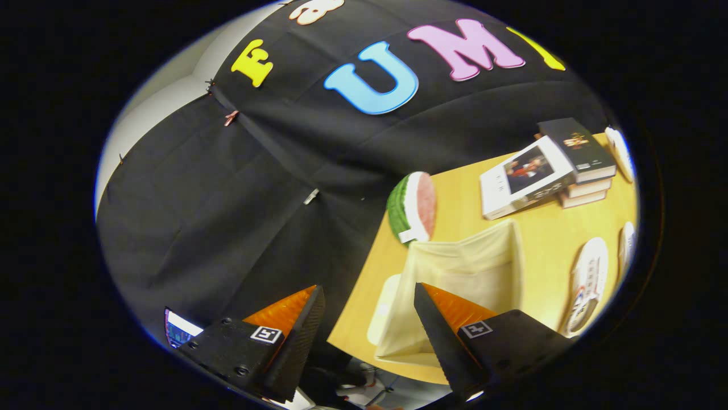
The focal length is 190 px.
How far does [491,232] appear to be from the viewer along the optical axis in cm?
22.5

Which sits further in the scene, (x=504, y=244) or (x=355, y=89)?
(x=355, y=89)

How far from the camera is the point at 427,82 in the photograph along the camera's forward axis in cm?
45.9

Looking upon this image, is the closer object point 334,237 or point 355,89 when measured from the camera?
point 355,89

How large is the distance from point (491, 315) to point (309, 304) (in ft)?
0.382

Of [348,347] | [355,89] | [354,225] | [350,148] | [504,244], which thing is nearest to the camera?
[504,244]

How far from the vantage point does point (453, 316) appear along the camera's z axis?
0.277 ft

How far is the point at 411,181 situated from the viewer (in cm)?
54.5

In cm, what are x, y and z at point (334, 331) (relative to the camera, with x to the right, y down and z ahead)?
(-11.6, 45.7, 49.5)

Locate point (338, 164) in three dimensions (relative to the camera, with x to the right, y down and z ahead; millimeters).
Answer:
(-153, -271, 892)

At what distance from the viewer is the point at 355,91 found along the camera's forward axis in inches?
22.08

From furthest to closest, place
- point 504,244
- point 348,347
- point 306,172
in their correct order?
point 306,172, point 348,347, point 504,244

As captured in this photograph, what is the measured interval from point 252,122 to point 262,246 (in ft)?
2.475

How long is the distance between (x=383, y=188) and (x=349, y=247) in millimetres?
442

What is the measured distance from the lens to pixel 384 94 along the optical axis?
54.5 centimetres

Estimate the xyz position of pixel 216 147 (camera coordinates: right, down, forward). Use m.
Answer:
(-0.811, -0.394, 0.681)

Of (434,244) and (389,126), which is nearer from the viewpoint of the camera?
(434,244)

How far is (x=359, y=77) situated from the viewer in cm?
50.5

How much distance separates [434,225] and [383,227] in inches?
9.98

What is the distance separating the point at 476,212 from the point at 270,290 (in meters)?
0.920

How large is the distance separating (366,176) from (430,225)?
1.654ft

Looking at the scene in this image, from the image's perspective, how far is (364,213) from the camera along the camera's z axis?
107.1cm

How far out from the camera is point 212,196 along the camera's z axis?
652mm
